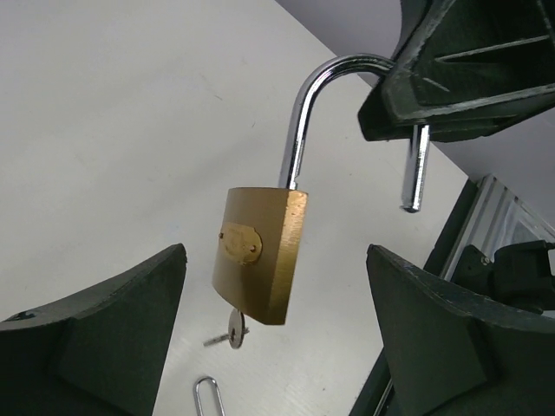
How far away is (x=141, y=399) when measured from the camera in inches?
4.11

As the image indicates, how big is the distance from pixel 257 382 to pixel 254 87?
0.434m

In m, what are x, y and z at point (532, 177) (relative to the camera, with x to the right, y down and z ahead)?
(0.493, -0.071, 0.657)

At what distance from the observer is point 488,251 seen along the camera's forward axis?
1.968 feet

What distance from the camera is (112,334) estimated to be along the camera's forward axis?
0.086 meters

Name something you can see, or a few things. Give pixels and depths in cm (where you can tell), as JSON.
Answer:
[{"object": "brass padlock", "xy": [257, 260], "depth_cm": 12.9}, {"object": "chrome shackle", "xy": [297, 130], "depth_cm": 13.3}, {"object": "key", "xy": [232, 330]}]

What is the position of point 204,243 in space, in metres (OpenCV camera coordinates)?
(-0.092, 0.037, 0.415)

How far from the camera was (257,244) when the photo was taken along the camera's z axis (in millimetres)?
130

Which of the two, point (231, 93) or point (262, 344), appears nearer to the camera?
point (262, 344)

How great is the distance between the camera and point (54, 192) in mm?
376

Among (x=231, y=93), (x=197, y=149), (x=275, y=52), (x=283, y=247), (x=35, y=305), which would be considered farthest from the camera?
(x=275, y=52)

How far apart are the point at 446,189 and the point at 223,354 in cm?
49.7

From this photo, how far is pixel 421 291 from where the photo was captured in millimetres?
94

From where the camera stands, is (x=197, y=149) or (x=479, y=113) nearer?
(x=479, y=113)

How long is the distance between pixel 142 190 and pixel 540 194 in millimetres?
733

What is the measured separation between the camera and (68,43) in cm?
46.4

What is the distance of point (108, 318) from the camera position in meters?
0.084

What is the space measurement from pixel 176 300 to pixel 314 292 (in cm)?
32.3
